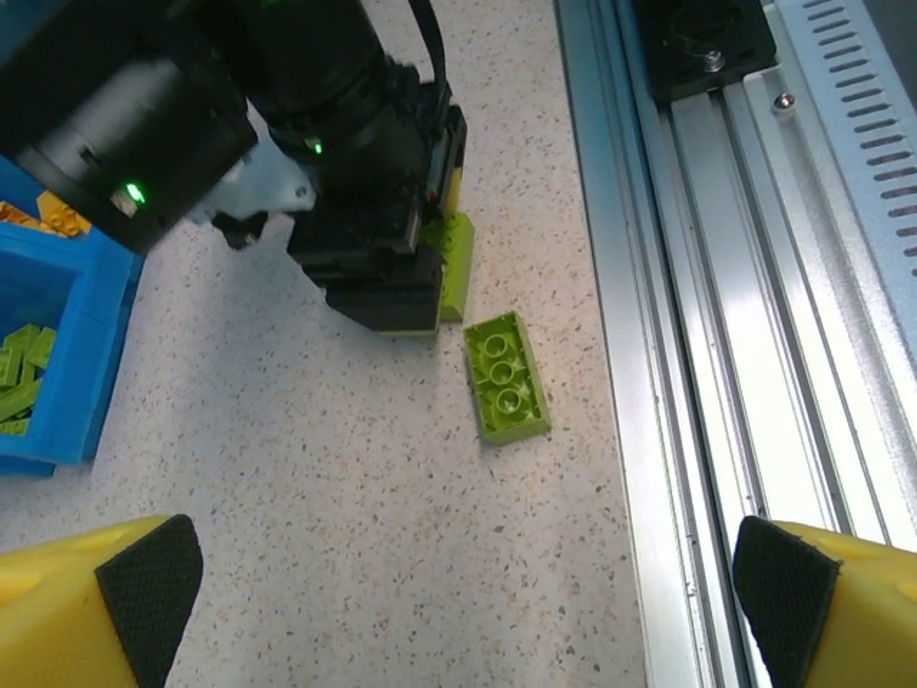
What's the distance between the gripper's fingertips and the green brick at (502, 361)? About 203 mm straight-line.
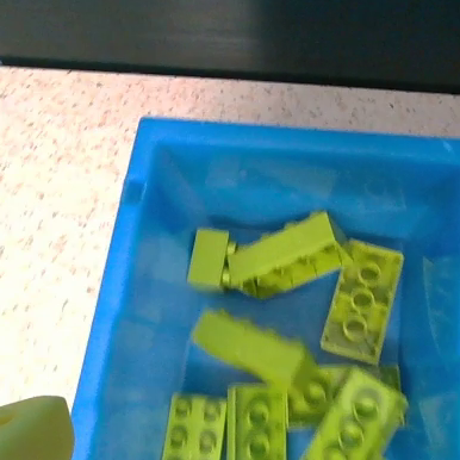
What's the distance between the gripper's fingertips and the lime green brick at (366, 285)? About 184 mm straight-line.
